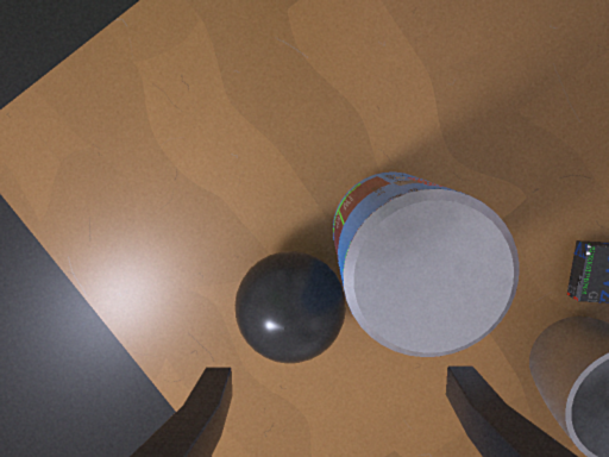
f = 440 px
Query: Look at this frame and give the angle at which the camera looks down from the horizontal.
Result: 79°
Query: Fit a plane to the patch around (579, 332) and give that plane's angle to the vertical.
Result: 7°
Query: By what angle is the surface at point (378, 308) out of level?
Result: 0°
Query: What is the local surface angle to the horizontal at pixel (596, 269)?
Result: 0°
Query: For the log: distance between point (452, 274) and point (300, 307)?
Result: 9 cm
